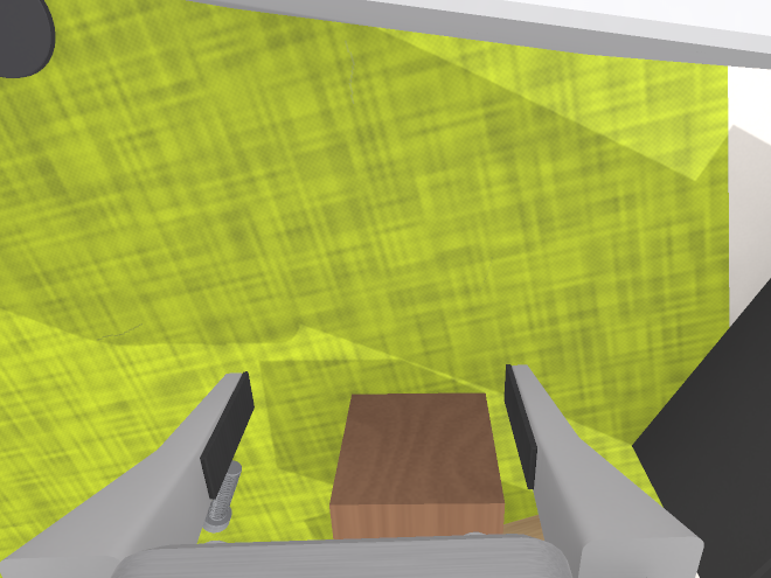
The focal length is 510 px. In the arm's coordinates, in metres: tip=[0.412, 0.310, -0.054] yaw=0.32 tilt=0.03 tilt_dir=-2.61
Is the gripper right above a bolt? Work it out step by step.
Bolt: at (221, 505)
Where the gripper would land: (383, 345)
Gap right in the picture ≈ -0.054 m
Gap up in the picture ≈ -0.055 m
Picture right, in the arm's axes = (cos(yaw), sin(yaw)) = (cos(0.32), sin(0.32)) = (0.949, 0.315)
Picture up, in the arm's axes = (-sin(yaw), cos(yaw)) = (-0.315, 0.949)
Move = gap right · picture right + gap up · picture up = -0.054 · (0.949, 0.315) + (-0.055) · (-0.315, 0.949) = (-0.034, -0.069) m
Target = tip + move = (0.412, 0.310) + (-0.034, -0.069) = (0.378, 0.241) m
Length of the move = √((-0.034)² + (-0.069)²) = 0.077 m
Lined up (within 0.02 m)? 0.077 ≥ 0.02, so no
